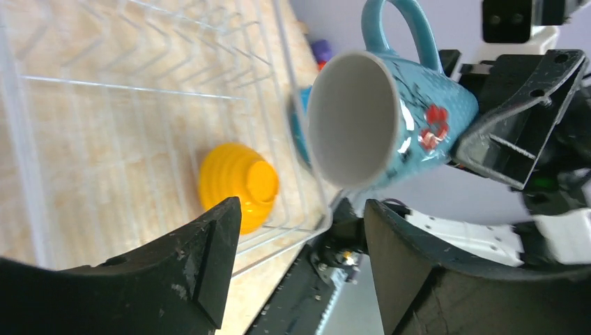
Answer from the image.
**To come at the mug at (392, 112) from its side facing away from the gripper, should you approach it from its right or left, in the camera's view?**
right

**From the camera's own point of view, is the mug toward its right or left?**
right

